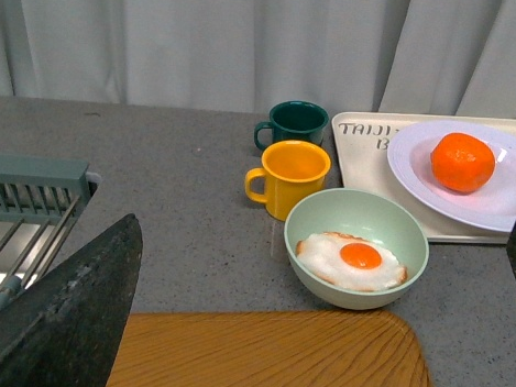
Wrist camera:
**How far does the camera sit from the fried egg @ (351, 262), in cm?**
Maybe 42.3cm.

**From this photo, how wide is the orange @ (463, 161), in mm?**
My estimate is 72mm.

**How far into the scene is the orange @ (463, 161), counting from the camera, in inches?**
Looks like 20.7in.

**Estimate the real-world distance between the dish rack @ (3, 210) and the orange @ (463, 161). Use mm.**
About 593mm.

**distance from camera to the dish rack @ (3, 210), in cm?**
It's about 57.8cm away.

